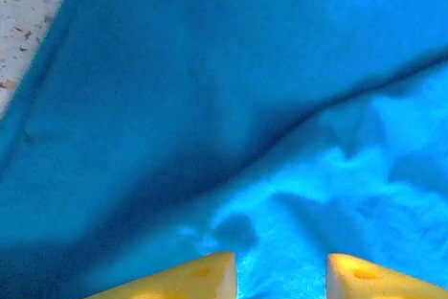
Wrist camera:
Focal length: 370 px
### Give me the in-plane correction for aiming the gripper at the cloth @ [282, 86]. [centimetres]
Right by 0.0 centimetres, up by 2.4 centimetres

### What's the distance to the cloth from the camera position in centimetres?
14.4 centimetres

